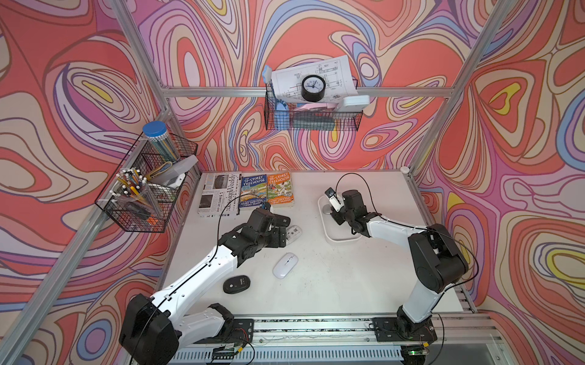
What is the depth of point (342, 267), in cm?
90.0
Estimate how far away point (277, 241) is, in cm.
71.6
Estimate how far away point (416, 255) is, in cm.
50.7
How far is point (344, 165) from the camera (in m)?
1.24
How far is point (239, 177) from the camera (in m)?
1.15
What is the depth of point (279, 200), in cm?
107.0
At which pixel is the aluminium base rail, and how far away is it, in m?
(278, 339), 0.737 m
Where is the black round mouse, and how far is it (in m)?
(236, 284), 0.822 m
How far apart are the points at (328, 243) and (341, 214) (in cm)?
17.6
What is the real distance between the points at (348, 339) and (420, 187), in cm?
85.7
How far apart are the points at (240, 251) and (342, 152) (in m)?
0.83
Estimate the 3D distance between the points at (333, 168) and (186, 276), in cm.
95.5
